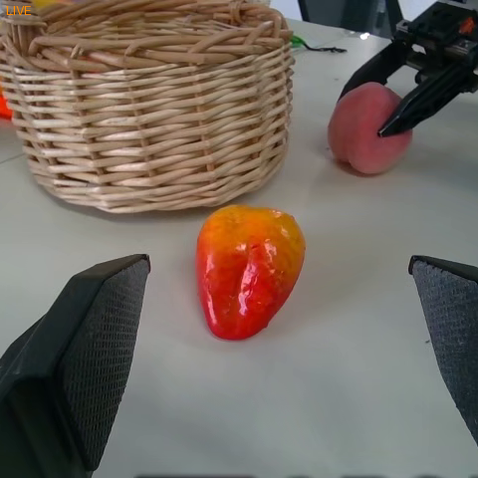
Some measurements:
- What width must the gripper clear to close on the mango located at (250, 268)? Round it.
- approximately 0.05 m
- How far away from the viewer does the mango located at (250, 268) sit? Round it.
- approximately 0.18 m
